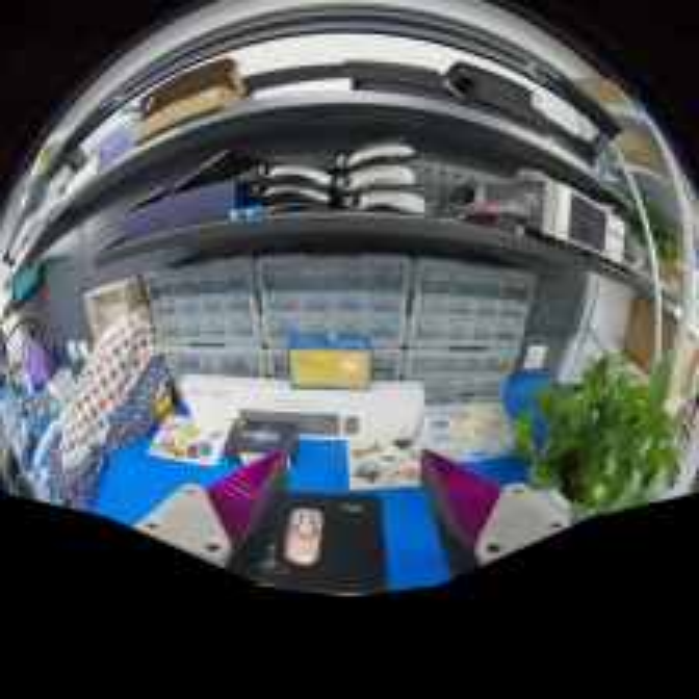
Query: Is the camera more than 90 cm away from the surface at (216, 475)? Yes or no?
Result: No
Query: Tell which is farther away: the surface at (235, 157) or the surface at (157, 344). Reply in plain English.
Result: the surface at (157, 344)
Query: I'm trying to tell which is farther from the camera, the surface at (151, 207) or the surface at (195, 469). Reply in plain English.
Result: The surface at (195, 469), by depth.
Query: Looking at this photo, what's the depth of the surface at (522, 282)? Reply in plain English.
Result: About 48.5 cm from the camera.
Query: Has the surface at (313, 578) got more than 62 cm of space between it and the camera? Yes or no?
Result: No
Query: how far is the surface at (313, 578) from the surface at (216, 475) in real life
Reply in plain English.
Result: I get 29.9 cm.
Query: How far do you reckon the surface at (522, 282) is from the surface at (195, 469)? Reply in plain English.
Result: I'd say 81.8 cm.
